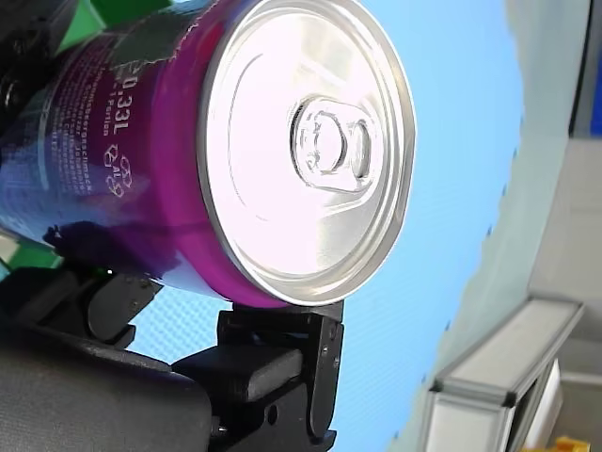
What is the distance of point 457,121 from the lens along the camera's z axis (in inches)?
20.62

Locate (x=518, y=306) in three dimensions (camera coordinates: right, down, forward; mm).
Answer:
(512, 226, 1290)

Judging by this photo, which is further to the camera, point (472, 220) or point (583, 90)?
point (583, 90)

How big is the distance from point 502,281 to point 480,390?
0.249 metres

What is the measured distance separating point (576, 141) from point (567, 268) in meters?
0.308

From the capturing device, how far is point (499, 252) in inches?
45.98

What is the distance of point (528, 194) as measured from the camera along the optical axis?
1242mm

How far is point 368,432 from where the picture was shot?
0.423m

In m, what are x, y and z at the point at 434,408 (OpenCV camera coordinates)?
(0.282, 0.361, 1.074)

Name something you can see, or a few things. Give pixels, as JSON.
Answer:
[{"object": "purple can", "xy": [283, 160]}]

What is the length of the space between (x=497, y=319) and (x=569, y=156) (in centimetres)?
45.2

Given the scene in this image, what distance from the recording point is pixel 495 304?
1195 mm

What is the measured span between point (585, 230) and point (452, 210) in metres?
1.001

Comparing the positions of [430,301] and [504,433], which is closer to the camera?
[430,301]

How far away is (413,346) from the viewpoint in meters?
0.454

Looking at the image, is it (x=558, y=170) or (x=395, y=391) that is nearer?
(x=395, y=391)

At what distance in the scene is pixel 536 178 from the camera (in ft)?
4.167

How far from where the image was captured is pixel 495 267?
1.166m
